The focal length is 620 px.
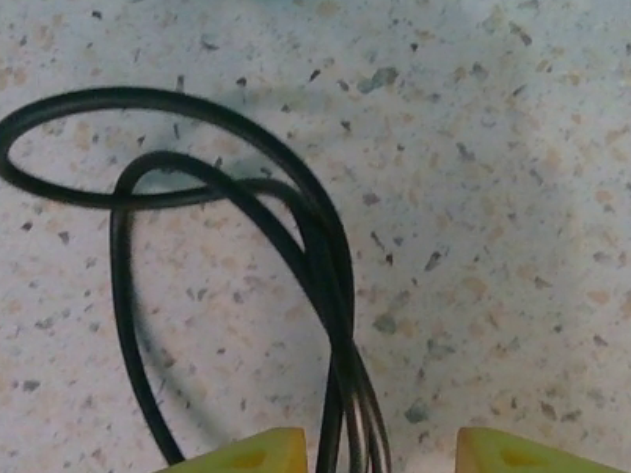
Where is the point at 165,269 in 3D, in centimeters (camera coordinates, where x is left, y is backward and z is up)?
(2.9, -12.2, -0.6)

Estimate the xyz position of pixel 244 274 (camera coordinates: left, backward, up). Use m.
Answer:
(0.013, -0.118, -0.007)

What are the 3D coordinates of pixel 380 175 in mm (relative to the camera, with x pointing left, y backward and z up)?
(-12, -111, 11)

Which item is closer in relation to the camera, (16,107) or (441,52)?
(441,52)

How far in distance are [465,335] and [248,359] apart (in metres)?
0.041

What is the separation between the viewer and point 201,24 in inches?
4.65

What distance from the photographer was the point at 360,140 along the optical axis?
0.112 meters

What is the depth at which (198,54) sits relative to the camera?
11.9cm

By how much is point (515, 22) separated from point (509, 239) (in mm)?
38

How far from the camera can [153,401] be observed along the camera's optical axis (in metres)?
0.119

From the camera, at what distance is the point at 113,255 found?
0.122 metres

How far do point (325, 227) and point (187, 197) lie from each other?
28 mm

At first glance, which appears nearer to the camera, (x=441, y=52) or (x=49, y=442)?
(x=441, y=52)

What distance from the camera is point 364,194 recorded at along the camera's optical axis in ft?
0.367

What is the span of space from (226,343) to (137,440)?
0.090 ft

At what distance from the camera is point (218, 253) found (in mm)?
119

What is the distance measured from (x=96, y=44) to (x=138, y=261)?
0.142 ft

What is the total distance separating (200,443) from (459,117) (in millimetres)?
79

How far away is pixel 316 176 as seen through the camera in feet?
0.350

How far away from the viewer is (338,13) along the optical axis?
0.367 feet
